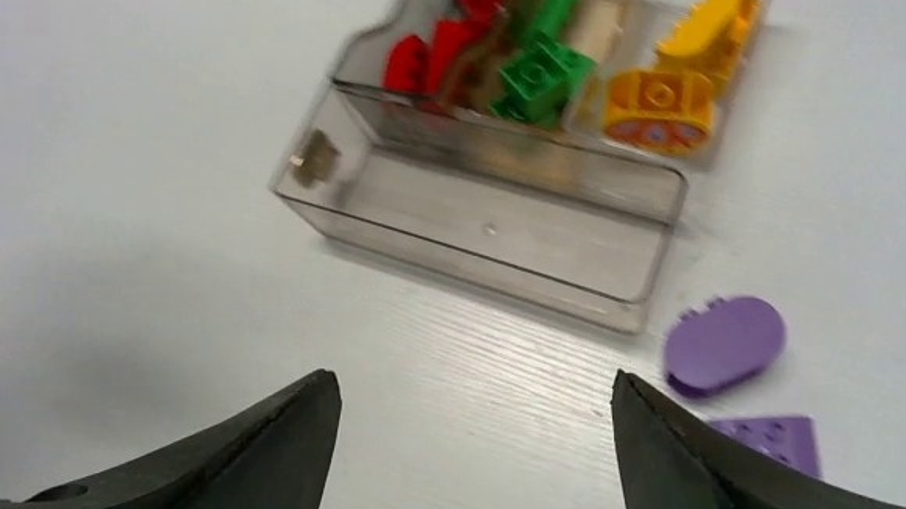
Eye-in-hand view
<question>Which side of the purple lego at (720, 345), left or right, should a spoon go if it must sit between the purple lego at (720, 345) and the green lego at (550, 21) in the picture?</question>
<answer>Left.</answer>
<question>Could the gripper sweep through the whole right half of the photo and hit the purple lego at (720, 345)?</question>
<answer>Yes.</answer>
